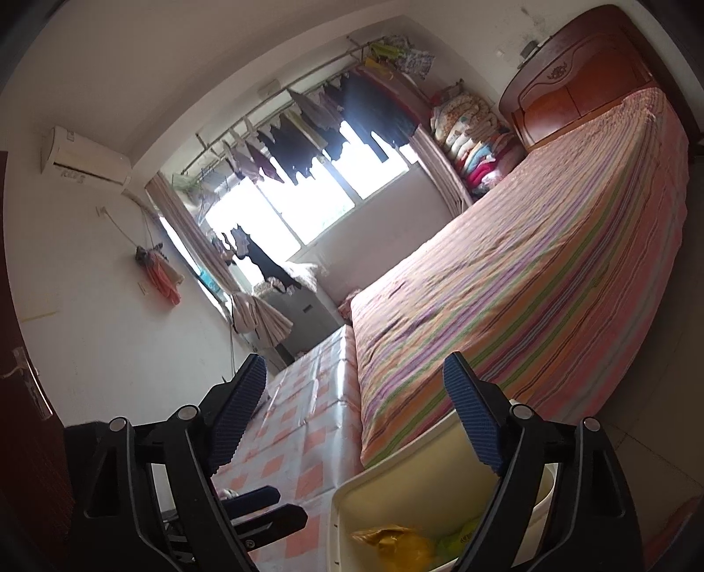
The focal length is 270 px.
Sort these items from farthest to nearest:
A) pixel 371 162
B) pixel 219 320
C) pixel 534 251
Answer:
1. pixel 371 162
2. pixel 219 320
3. pixel 534 251

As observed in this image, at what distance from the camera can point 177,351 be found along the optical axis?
1123 millimetres

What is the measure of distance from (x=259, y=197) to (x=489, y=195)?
2.379 m

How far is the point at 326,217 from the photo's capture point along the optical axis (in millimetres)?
2877

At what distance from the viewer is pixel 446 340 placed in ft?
1.384

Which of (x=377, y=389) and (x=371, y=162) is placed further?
(x=371, y=162)

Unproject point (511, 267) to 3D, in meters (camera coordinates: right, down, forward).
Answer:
(0.301, -0.040, 0.455)

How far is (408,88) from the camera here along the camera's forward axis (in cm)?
254.0

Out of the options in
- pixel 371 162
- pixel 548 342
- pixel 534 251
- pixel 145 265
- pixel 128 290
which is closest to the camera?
pixel 548 342

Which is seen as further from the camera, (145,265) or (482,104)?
(482,104)

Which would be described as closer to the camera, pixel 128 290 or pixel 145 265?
pixel 128 290

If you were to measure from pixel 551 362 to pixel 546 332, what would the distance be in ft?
0.168

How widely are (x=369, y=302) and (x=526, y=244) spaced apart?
2.739 ft

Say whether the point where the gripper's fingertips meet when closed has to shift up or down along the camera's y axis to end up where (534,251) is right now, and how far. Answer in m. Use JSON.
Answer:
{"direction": "up", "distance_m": 0.108}

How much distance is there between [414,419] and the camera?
348mm

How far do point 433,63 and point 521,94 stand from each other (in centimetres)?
109.2

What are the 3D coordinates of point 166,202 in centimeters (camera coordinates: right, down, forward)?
(-155.0, -70.8, 176.2)

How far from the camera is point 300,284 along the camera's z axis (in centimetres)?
214.3

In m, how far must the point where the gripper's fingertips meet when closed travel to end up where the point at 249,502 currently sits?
0.157

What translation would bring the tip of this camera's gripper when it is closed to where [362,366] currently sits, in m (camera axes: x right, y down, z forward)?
(0.019, 0.152, 0.507)

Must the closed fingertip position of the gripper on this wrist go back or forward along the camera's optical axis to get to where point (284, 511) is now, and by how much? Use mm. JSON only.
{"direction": "back", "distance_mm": 23}

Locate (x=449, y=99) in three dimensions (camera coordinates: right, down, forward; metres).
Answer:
(0.921, -1.822, 2.029)

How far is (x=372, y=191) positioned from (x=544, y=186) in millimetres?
2276

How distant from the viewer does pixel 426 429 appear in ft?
1.127

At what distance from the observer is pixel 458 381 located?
0.321ft

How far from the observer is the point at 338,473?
30.3 cm

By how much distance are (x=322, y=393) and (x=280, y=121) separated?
8.129 ft
